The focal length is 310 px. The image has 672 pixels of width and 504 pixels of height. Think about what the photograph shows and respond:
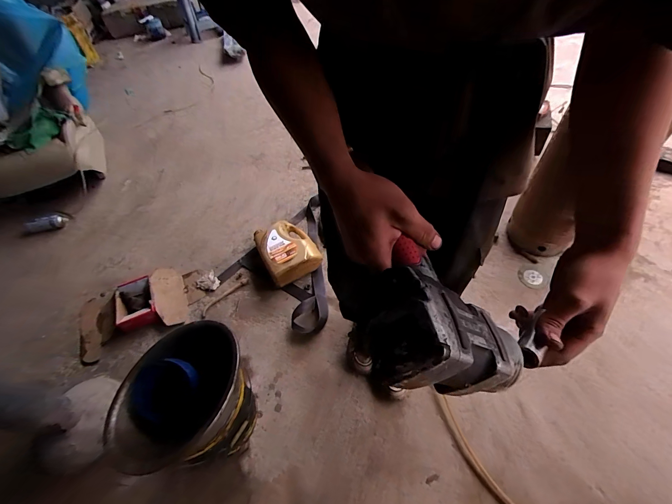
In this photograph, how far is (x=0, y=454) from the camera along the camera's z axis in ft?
3.76

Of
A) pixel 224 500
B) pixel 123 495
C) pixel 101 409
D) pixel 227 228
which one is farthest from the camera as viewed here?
pixel 227 228

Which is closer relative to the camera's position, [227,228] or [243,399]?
[243,399]

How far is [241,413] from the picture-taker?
34.91 inches

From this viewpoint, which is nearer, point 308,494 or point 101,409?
point 308,494

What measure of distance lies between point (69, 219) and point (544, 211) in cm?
260.8

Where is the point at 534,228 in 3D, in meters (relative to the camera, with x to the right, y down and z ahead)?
(0.763, -0.090, 1.200)

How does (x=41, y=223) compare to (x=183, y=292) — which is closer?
(x=183, y=292)

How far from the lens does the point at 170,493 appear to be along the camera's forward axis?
0.89 meters

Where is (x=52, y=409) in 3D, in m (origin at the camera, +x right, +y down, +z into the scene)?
(-0.876, 0.487, 0.967)

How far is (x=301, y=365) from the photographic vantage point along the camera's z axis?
1.13 meters

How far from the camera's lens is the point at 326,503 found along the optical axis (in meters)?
0.87

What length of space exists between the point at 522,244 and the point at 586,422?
2.160 feet

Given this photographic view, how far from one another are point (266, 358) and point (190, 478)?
1.314 feet

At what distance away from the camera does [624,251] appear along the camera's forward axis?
0.977 feet

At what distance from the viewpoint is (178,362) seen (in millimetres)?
826

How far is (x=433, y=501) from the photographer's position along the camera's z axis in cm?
85.7

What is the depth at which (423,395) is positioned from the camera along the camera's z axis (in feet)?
3.34

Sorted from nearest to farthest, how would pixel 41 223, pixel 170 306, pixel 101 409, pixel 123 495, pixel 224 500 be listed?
pixel 123 495 < pixel 224 500 < pixel 101 409 < pixel 170 306 < pixel 41 223

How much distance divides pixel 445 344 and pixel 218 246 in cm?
154.0

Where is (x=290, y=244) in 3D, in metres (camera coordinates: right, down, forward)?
(-0.196, -0.030, 1.338)

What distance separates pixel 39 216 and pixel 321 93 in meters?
2.46

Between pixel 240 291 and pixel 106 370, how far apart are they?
587mm
